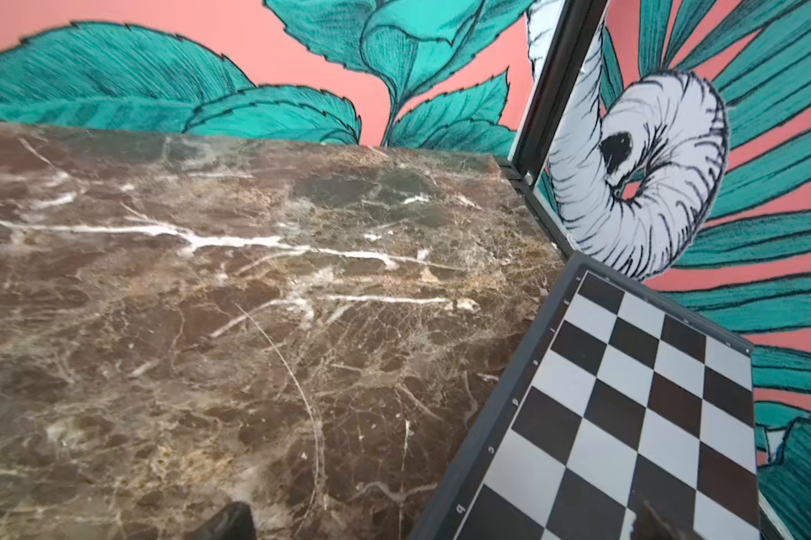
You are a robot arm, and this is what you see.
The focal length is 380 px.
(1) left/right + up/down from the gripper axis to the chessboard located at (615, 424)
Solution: Right by 84 mm, then down by 43 mm.
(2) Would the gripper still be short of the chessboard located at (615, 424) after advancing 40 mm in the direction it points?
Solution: Yes.
